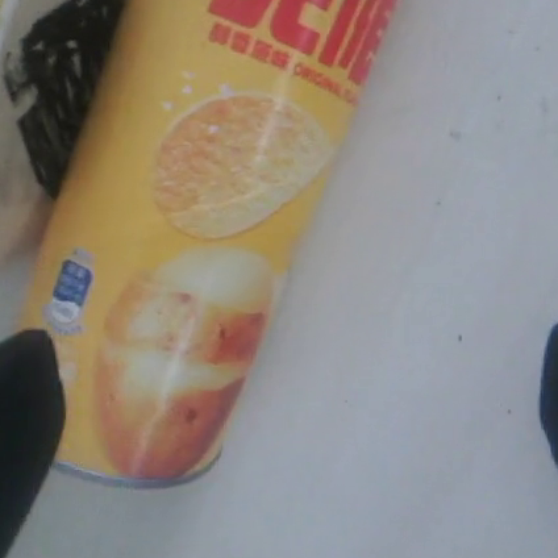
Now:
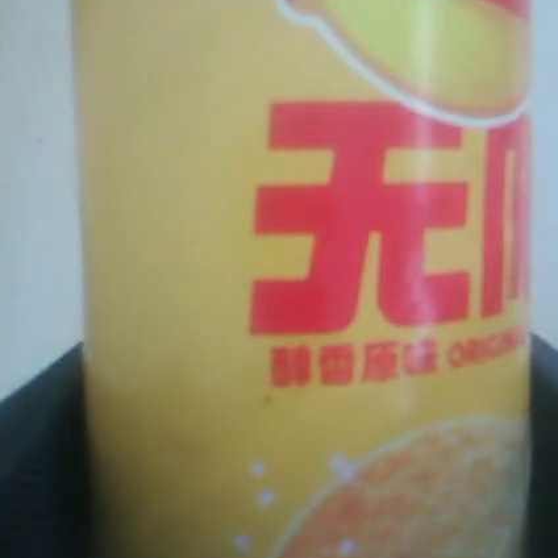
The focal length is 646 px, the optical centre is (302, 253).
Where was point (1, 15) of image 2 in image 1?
out of view
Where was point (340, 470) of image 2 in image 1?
moved
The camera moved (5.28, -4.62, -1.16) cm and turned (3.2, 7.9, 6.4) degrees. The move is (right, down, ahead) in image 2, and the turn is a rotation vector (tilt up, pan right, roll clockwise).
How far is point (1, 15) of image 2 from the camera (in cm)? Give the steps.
Same point in image 1: out of view, so can't triangulate
Depth by eye ≈ 23.2 cm
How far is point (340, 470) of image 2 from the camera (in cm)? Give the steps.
Same point in image 1: it moved, so can't triangulate
Depth by eye ≈ 7.7 cm
